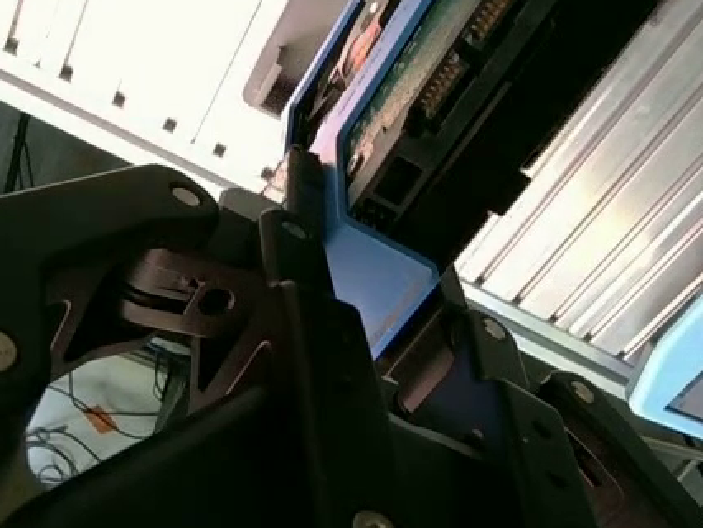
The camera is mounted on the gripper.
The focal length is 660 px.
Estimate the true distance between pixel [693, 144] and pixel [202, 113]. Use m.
0.360

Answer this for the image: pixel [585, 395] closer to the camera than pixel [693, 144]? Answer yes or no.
yes

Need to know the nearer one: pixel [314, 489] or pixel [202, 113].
pixel [314, 489]

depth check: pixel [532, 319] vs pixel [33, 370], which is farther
pixel [532, 319]

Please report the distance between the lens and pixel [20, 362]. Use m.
0.067

